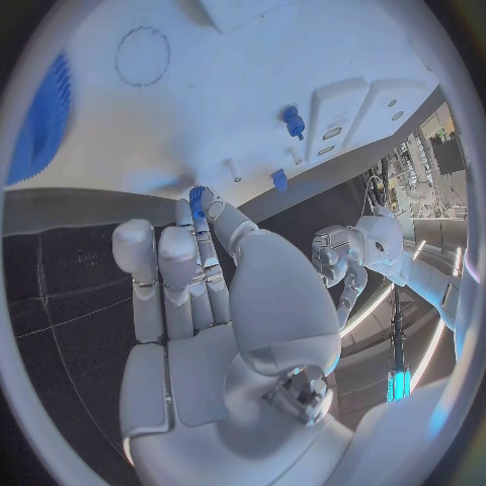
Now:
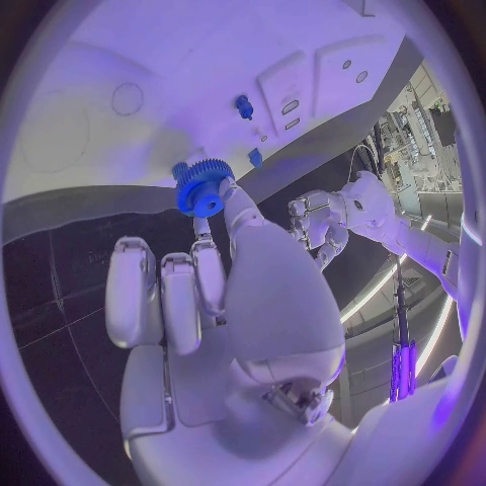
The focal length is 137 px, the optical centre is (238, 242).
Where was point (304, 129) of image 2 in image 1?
[331, 156]
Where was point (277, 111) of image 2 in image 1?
[320, 135]
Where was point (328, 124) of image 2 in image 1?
[351, 153]
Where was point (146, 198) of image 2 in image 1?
[147, 210]
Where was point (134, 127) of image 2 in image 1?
[144, 109]
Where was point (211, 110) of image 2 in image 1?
[254, 115]
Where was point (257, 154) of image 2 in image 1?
[283, 176]
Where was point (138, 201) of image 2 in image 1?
[137, 212]
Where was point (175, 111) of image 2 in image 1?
[211, 101]
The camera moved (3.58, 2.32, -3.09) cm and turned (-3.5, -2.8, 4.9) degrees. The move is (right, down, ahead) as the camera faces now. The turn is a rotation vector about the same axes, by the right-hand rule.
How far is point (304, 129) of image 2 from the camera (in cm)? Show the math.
Match in image 1: (331, 156)
Lens distortion: too large to triangulate
Estimated depth ≈ 19.8 cm
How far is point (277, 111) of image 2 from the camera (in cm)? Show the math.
Match in image 1: (320, 135)
Lens distortion: too large to triangulate
Estimated depth ≈ 13.4 cm
